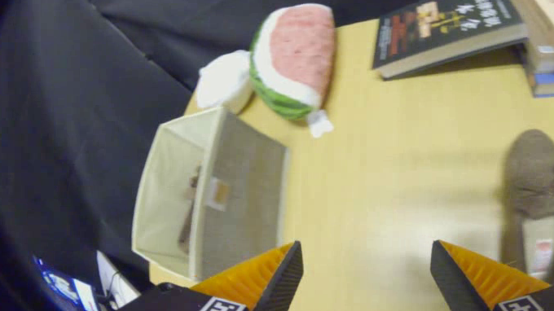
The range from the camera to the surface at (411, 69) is 36 cm.
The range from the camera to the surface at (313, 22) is 45 cm.
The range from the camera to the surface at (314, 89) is 42 cm.
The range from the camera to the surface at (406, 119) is 36 cm.
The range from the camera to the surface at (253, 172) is 39 cm.
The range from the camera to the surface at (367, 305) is 29 cm.
